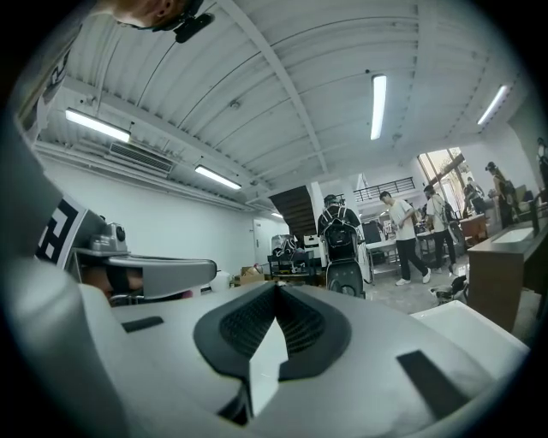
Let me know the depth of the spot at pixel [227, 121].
It's 163 centimetres away.

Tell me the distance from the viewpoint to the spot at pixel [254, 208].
I'd say 482 centimetres.

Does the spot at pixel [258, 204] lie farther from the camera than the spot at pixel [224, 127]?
yep

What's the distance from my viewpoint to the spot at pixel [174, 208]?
Its depth is about 274 centimetres.

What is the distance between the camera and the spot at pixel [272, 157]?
About 265 centimetres from the camera.

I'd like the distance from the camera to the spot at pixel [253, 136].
200 centimetres from the camera.

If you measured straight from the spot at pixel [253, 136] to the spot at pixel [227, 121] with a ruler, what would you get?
52 centimetres

